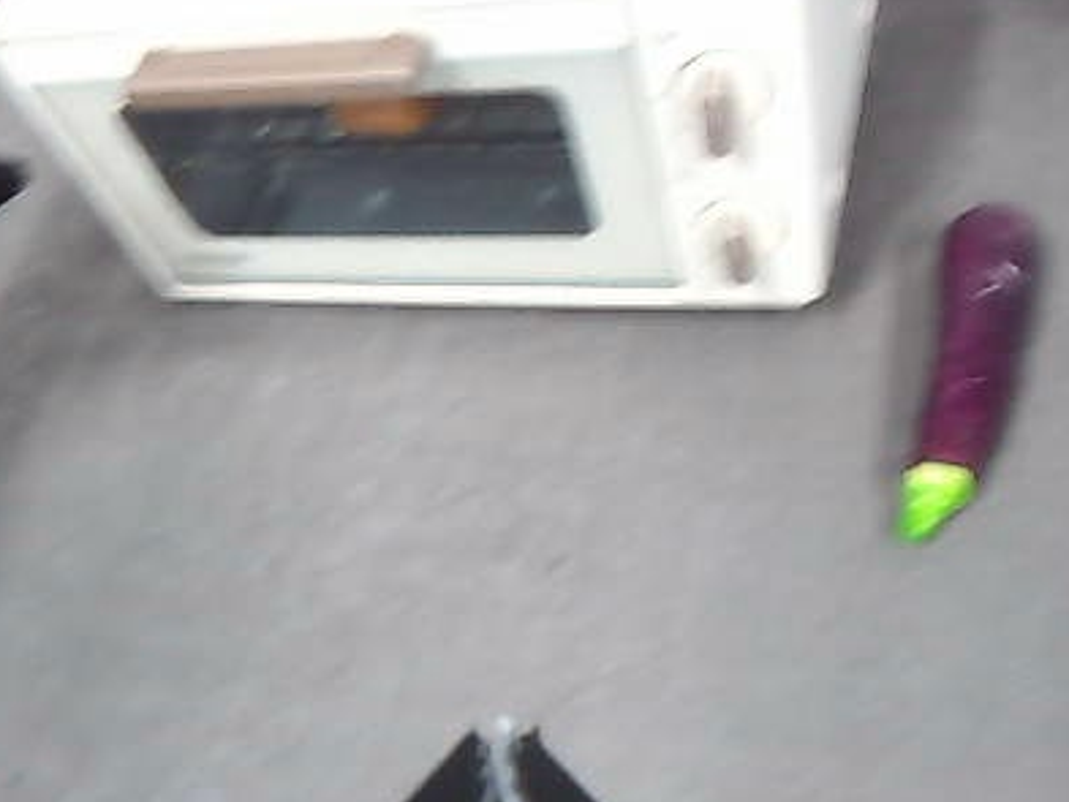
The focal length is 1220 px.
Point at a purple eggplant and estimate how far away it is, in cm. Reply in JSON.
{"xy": [991, 240], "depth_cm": 55.1}
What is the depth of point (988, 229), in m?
0.555
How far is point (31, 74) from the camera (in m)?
0.557
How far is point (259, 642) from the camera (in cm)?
59.1
